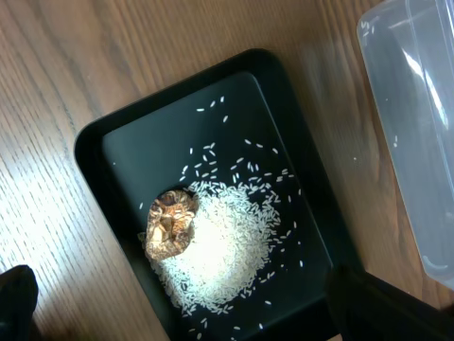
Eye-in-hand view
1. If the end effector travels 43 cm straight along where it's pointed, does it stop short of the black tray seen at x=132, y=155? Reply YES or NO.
NO
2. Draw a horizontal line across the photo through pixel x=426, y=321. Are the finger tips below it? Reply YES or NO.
NO.
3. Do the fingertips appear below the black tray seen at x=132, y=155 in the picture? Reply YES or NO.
YES.
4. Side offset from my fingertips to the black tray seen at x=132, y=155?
1.8 in to the left or so.
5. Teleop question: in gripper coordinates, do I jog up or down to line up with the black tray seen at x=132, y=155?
It's down.
